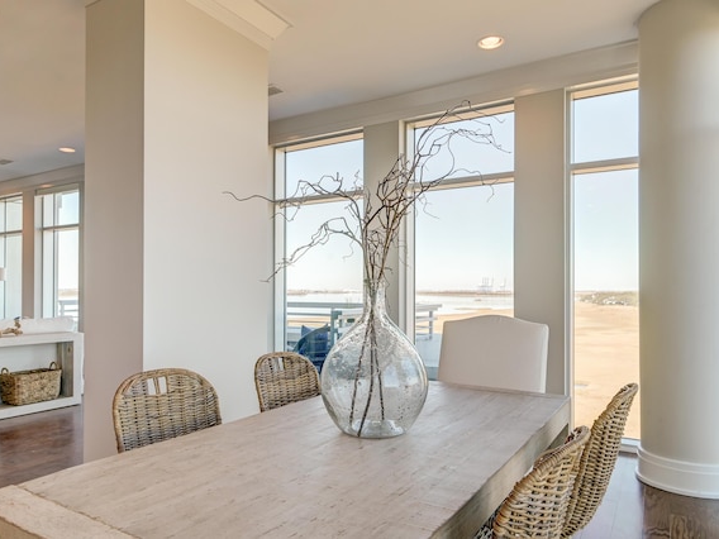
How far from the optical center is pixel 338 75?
4.27m

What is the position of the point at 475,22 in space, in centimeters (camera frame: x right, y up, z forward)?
(74, 157, 339)

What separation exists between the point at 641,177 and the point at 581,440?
2.69 m

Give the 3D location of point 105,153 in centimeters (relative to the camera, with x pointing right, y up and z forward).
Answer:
(-133, 60, 279)

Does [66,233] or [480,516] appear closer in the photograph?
[480,516]

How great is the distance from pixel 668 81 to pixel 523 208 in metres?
1.36

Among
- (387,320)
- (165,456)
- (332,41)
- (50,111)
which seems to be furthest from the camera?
(50,111)

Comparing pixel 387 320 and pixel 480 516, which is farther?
pixel 387 320

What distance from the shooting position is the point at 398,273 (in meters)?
4.91

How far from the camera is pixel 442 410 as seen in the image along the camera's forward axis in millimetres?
2012

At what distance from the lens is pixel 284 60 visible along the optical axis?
394 cm

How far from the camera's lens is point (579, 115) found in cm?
411

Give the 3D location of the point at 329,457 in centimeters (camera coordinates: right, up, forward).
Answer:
(-8, -52, 148)

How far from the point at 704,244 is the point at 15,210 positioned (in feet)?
30.8

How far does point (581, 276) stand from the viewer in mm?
4086

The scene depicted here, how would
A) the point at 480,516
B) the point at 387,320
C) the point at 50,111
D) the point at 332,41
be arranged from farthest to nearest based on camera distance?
the point at 50,111 → the point at 332,41 → the point at 387,320 → the point at 480,516

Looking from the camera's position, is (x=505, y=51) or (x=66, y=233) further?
(x=66, y=233)

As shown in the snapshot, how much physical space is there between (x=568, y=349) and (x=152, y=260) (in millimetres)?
3043

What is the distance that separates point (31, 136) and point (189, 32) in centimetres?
406

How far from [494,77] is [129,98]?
2.81 metres

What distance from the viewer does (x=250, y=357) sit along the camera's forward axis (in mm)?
3272

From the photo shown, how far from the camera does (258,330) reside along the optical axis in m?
3.37

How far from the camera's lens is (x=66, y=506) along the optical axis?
1.13 m
